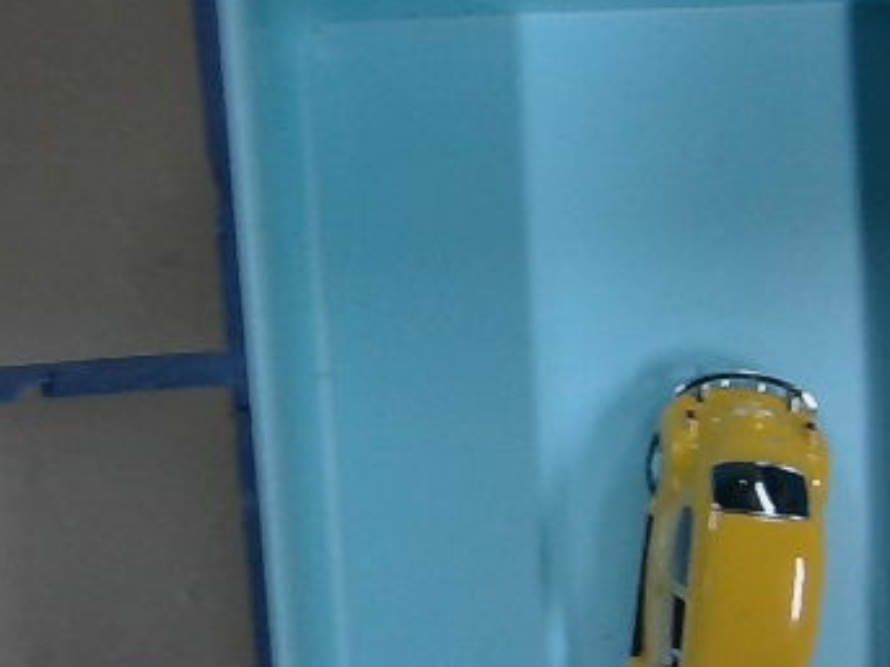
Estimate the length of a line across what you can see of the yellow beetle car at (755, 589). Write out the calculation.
Actual size ≈ 4.8 cm
Edge pixels: (642, 576), (822, 598)
Size in pixels = √((822 − 642)² + (598 − 576)²) = 181 px
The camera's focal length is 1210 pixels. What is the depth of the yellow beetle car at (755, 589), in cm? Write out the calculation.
Depth = focal length × actual size / size in pixels = 1210 × 4.8 / 181 = 32.1 cm
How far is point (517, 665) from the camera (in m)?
0.355
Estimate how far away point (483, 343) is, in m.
0.346
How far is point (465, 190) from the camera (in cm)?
34.2
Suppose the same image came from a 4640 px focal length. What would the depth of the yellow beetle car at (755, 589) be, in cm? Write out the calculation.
Depth = focal length × actual size / size in pixels = 4640 × 4.8 / 181 = 123.0 cm
